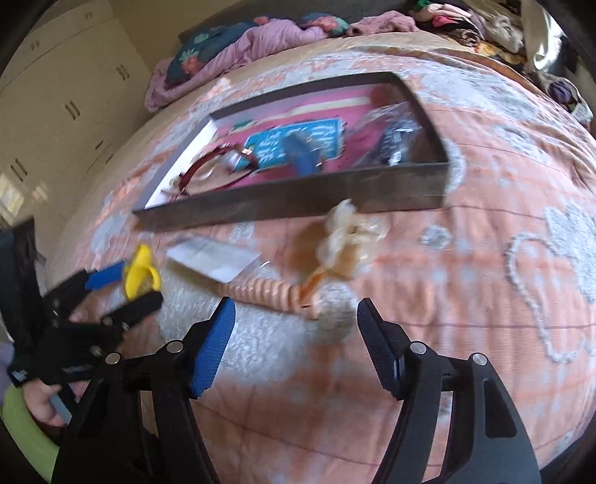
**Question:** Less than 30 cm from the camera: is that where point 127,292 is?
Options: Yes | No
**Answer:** Yes

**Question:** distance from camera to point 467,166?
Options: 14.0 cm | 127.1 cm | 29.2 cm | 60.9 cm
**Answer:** 14.0 cm

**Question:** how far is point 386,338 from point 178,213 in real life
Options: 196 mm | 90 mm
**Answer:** 196 mm

